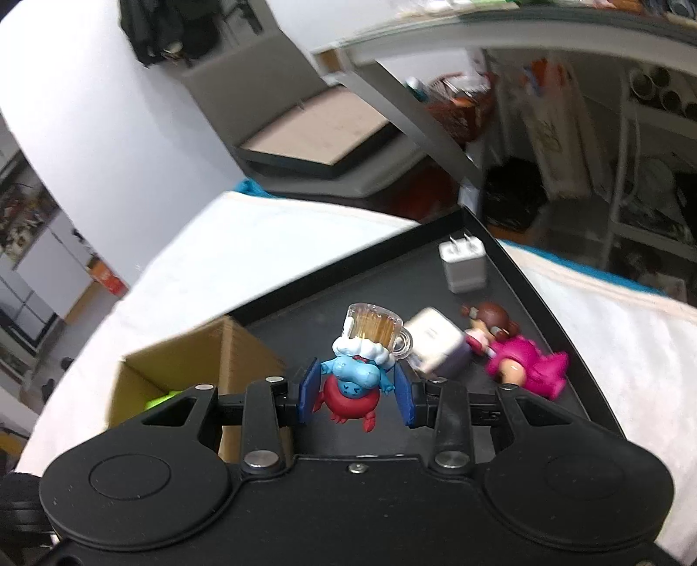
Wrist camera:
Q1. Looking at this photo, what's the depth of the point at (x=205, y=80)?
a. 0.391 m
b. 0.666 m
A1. b. 0.666 m

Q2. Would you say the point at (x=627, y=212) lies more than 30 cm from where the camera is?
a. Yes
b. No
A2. a. Yes

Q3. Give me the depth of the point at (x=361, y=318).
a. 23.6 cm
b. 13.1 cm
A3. b. 13.1 cm

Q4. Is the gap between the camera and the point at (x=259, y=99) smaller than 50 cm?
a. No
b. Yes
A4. a. No

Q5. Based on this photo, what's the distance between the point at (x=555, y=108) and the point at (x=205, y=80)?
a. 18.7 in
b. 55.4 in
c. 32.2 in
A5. c. 32.2 in

